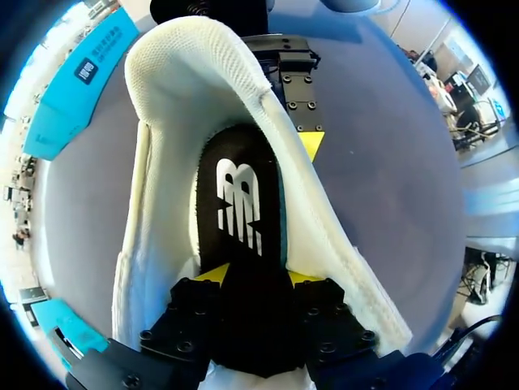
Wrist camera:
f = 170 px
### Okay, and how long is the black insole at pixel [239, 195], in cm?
approximately 8.7 cm

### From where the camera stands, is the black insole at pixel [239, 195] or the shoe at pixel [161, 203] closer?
the shoe

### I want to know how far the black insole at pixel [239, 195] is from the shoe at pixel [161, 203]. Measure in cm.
approximately 4.7 cm

